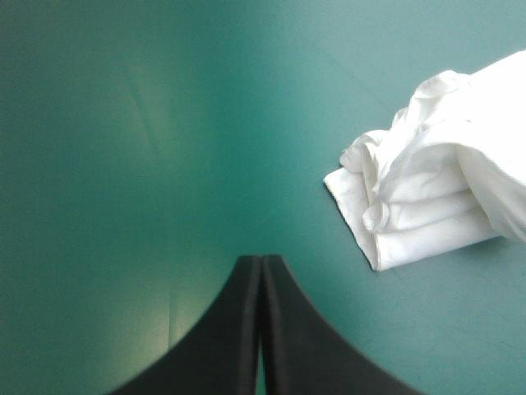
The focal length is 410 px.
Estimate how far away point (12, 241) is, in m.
0.414
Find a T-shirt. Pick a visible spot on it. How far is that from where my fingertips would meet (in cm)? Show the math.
Where the fingertips would meet: at (264, 284), depth ≈ 12.0 cm
T-shirt: at (436, 188), depth ≈ 31.1 cm
Forward = object depth - fingertip depth = 31.1 - 12.0 = 19.1 cm
Right of the fingertips ≈ 13.3 cm
Down from the fingertips ≈ -2.3 cm
Distance = sqrt(forward^2 + right^2 + down^2) = sqrt(19.1^2 + 13.3^2 + (-2.3)^2) = 23.4 cm
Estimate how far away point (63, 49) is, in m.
0.454
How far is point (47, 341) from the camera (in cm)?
38.4
